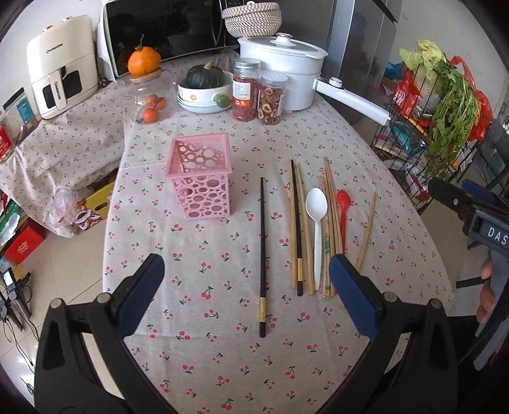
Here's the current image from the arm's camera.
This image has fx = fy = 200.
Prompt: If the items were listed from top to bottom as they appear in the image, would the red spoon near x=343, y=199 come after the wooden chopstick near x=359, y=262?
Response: No.

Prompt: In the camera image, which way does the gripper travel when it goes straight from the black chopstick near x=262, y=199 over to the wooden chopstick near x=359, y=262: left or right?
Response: Right.

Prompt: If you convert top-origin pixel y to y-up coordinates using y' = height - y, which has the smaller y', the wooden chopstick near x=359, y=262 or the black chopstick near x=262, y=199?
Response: The wooden chopstick.

